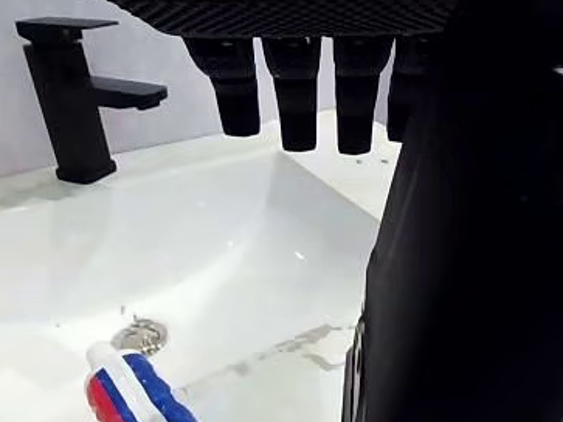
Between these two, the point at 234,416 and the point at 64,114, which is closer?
the point at 234,416

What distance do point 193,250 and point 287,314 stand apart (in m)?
0.15

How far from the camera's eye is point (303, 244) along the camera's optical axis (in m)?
0.55

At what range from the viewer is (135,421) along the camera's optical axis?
22.9cm

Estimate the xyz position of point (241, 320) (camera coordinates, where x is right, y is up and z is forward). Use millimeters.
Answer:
(-41, -117, 538)

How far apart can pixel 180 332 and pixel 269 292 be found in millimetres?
99

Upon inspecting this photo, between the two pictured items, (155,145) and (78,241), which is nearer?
(78,241)

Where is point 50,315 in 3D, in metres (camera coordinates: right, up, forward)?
(-0.231, -0.105, 0.547)

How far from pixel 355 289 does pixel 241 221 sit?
206 mm

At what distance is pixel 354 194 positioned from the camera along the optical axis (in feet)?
1.60

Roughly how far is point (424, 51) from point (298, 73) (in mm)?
40

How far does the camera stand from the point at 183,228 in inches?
23.01

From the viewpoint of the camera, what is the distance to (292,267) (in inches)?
21.79

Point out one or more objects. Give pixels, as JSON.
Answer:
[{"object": "round metal drain", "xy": [140, 335]}]

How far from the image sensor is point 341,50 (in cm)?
12.0

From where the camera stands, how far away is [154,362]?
0.49 meters

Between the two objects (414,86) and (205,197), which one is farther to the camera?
(205,197)

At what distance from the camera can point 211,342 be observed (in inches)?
20.17
